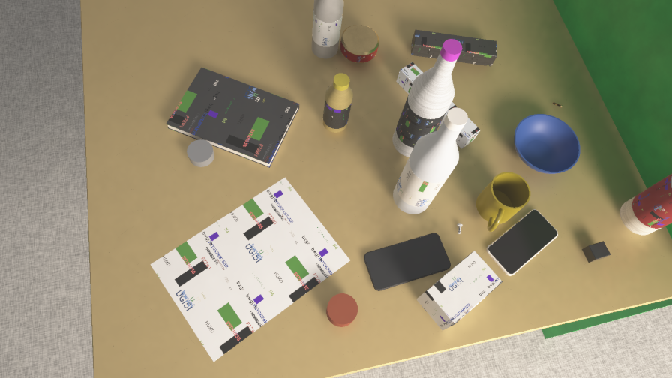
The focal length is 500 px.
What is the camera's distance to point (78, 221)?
1.586 m

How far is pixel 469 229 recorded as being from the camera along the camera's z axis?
98.5 cm

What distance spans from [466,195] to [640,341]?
101.3 cm

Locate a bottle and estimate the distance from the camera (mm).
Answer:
(430, 165), 810 mm

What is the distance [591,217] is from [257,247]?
67.1 cm

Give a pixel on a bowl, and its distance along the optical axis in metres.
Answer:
(546, 144), 1.074 metres

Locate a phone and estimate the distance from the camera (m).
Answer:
[521, 242], 0.974 m

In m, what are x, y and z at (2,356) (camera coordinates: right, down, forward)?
(-0.939, 0.472, 1.414)

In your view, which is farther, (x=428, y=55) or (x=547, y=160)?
(x=428, y=55)

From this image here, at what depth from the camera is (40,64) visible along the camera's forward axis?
1.805m

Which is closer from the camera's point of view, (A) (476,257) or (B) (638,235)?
(A) (476,257)

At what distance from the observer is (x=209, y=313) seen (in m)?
0.880

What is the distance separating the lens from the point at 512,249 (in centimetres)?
96.7

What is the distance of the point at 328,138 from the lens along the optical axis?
3.412 ft

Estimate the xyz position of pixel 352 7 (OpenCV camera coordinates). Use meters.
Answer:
(0.038, -0.428, 1.186)

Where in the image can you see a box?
[470,47]

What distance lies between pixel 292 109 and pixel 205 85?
7.52 inches

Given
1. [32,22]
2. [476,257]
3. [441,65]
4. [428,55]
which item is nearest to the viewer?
[441,65]

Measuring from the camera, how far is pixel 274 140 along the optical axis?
3.307 feet

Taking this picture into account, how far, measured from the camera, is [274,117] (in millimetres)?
1030

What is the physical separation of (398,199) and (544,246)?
29.9cm
